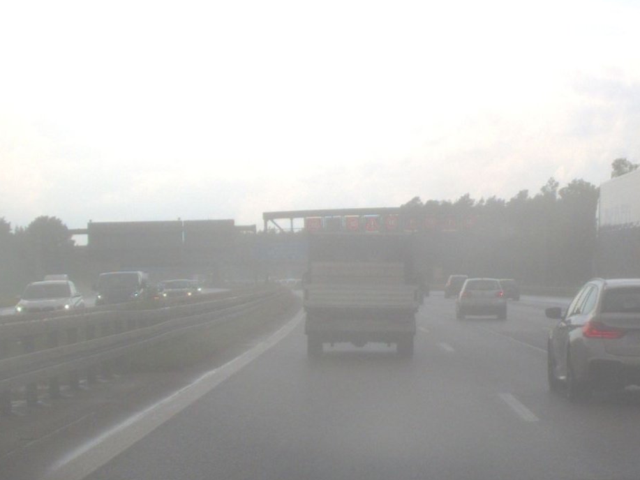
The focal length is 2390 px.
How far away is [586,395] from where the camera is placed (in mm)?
25953

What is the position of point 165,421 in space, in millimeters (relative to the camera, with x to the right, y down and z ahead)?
(-1587, 1850, 24496)

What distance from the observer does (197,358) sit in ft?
127

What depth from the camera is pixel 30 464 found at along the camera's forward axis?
19066 mm

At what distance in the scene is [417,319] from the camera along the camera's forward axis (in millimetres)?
41647

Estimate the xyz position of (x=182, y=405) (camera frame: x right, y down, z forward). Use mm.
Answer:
(-1558, 1858, 27096)

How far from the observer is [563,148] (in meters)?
48.4

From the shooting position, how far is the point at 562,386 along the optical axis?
26.2 metres

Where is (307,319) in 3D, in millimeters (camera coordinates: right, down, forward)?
(-218, 1381, 41851)

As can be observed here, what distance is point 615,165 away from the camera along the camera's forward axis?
48080 mm

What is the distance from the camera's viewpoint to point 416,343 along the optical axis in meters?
42.0

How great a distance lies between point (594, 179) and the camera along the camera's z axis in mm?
48281
